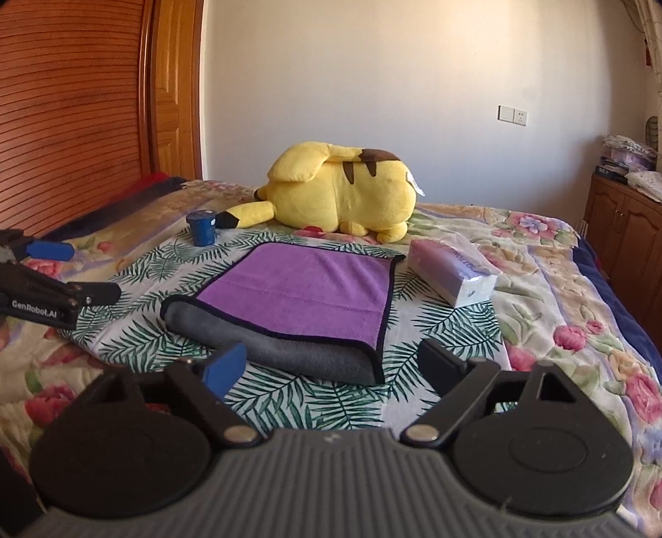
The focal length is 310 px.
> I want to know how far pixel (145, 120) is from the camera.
836 mm
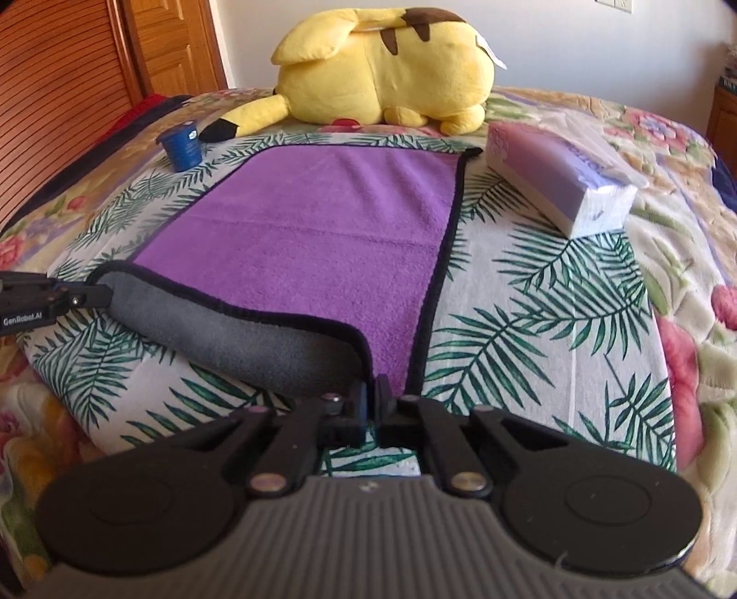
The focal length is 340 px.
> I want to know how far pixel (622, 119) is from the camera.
521 mm
